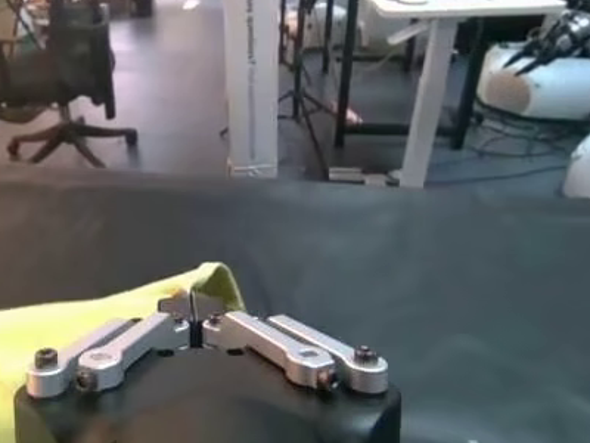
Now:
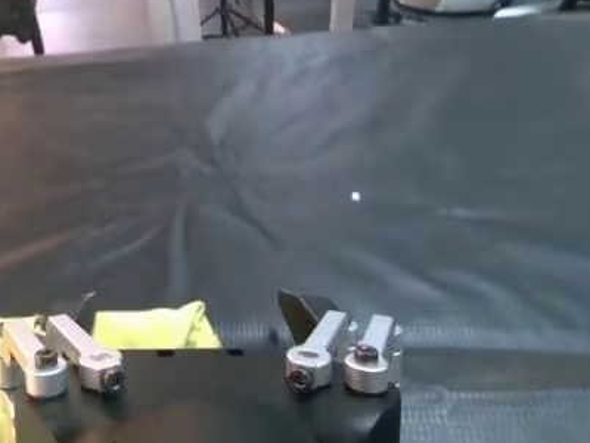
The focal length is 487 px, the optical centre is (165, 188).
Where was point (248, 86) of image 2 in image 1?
[342, 252]
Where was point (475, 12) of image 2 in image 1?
[567, 120]
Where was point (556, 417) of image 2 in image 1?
out of view
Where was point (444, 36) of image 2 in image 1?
[569, 218]
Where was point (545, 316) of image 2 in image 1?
out of view
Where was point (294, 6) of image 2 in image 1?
[369, 93]
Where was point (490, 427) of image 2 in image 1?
out of view
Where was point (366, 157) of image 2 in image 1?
[484, 384]
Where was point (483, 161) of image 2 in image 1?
out of view
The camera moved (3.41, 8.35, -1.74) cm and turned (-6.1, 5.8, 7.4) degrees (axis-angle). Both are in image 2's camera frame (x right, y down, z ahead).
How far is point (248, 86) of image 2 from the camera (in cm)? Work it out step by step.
Same point in image 1: (342, 252)
Lens distortion: small
With the camera's turn undone = (342, 252) rotated by (6.1, -5.8, -7.4) degrees = (290, 179)
Disparity in y = 179 − 86 = 93 px
Pixels from centre = 179 − 188 = -9 px
Depth = (focal length × move down − pixels from centre × move ahead) ÷ disparity = (487 × 8.35 − (-9) × (-1.74)) ÷ 93 = (4066.45 − 15.66) ÷ 93 = 4050.79 ÷ 93 = 43.6 cm
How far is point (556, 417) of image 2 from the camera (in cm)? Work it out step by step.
Same point in image 1: out of view, so can't triangulate
Depth by eye ≈ 19.3 cm
